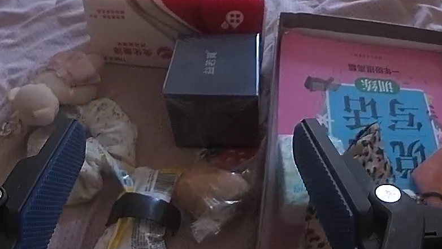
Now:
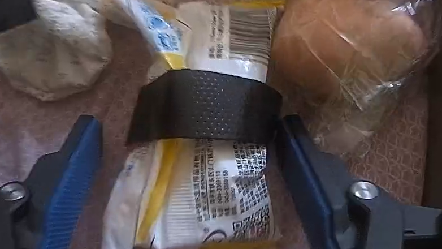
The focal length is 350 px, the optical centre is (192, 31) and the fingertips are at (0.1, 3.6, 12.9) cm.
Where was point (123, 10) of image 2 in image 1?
[110, 166]
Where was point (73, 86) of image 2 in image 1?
[82, 198]
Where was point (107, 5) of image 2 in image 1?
[103, 163]
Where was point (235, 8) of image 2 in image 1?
[161, 171]
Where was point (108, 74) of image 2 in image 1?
[99, 195]
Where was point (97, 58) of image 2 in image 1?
[95, 186]
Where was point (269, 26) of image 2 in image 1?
[175, 180]
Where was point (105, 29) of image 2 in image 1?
[100, 174]
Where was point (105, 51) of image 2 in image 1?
[99, 184]
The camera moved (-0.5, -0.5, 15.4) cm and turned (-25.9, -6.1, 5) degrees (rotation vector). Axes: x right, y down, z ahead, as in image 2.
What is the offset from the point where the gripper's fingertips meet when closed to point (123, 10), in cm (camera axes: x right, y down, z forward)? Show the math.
In image 1: (110, 166)
Lens distortion: too large to triangulate
Depth by eye ≈ 12.2 cm
Right of the camera = (x − centre x) × depth / focal length = (123 − 192) × 12.2 / 350 = -2.4 cm
Down from the camera = (y − centre y) × depth / focal length = (10 − 31) × 12.2 / 350 = -0.7 cm
Offset = (right, down, depth) − fingertips = (-2.4, -0.7, 12.2) − (0.1, 3.6, 12.9) = (-2.5, -4.3, -0.7) cm
Is that point where the fingertips would close? no
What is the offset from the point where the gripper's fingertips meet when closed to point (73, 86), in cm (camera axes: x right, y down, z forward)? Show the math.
In image 1: (82, 198)
Lens distortion: too large to triangulate
Depth by eye ≈ 12.9 cm
Right of the camera ≈ -4.6 cm
Down from the camera ≈ 2.2 cm
Offset = (right, down, depth) − fingertips = (-4.6, 2.2, 12.9) − (0.1, 3.6, 12.9) = (-4.7, -1.4, 0.0) cm
Is that point where the fingertips would close? maybe
